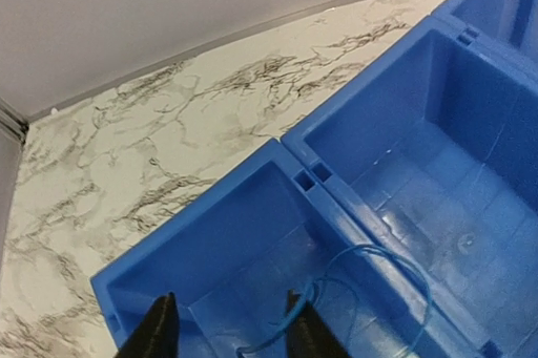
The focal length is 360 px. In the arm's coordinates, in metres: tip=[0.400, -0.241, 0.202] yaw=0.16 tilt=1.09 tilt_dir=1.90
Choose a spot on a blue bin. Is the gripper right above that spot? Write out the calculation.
Blue bin: at (435, 147)
Going straight down, the gripper lands at: (312, 332)
Error right in the image ~ 0.131 m
Error up in the image ~ 0.137 m
Image right, in the arm's axes = (cos(yaw), sin(yaw)) = (cos(0.16), sin(0.16)) = (0.987, 0.159)
Image up, in the arm's axes = (-sin(yaw), cos(yaw)) = (-0.159, 0.987)
Move = error right * image right + error up * image up = 0.131 * (0.987, 0.159) + 0.137 * (-0.159, 0.987) = (0.108, 0.156) m
Goal = tip + move = (0.400, -0.241) + (0.108, 0.156) = (0.508, -0.085) m
Distance to move = sqrt(0.108**2 + 0.156**2) = 0.190 m
Lined up (within 0.02 m)? 0.190 >= 0.02, so no
